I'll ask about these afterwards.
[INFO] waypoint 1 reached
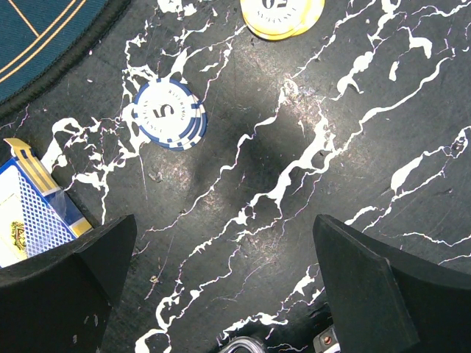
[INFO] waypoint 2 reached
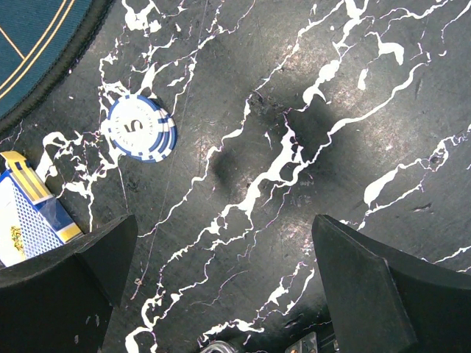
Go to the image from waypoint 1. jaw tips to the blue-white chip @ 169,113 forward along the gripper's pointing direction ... 79 millimetres
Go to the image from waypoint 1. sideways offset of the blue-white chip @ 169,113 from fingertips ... left 34 millimetres
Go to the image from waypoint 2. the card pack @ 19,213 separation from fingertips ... 176 millimetres
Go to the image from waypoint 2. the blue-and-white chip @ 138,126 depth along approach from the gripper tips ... 79 millimetres
